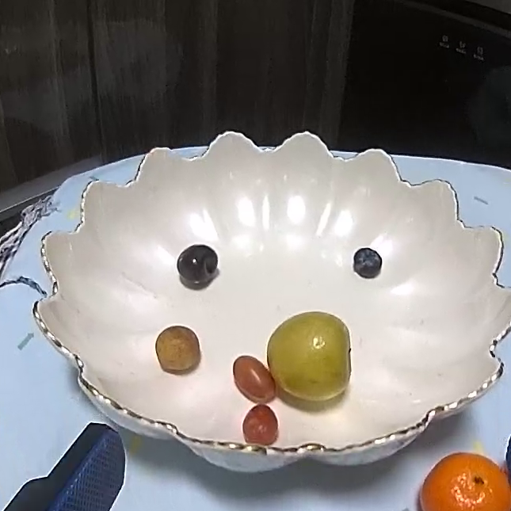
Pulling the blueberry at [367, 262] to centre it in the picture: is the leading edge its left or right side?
left
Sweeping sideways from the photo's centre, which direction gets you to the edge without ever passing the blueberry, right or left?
left
